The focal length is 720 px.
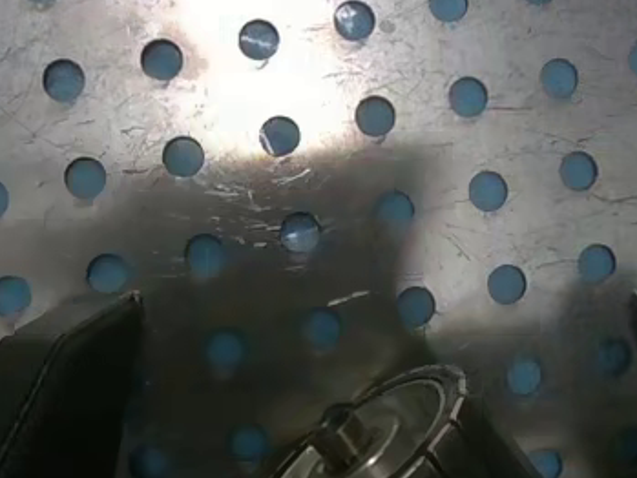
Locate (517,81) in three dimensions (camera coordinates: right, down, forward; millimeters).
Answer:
(31, -25, 114)

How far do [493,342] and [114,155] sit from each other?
66 millimetres

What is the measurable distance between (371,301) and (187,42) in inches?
1.94

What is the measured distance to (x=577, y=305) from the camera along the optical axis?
114 mm

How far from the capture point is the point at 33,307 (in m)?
0.109

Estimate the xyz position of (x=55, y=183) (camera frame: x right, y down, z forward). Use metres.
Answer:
(-0.040, -0.008, 0.109)

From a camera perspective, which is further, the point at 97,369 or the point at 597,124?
the point at 597,124

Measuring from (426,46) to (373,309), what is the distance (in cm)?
4.2

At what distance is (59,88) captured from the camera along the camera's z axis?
110 mm

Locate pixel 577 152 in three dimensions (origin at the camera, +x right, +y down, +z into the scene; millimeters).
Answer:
(41, -14, 114)

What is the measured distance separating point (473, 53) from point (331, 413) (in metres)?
0.060

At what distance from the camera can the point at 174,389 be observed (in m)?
0.109

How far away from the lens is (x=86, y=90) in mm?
109

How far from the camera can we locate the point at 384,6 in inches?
4.45

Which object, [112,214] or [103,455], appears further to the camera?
[112,214]

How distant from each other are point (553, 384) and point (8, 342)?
0.081 meters

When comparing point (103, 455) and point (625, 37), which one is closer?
point (103, 455)

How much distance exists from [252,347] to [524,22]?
0.219ft

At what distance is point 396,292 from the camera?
112 millimetres

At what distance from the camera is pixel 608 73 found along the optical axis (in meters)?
0.115

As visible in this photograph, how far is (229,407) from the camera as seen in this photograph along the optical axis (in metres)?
0.110
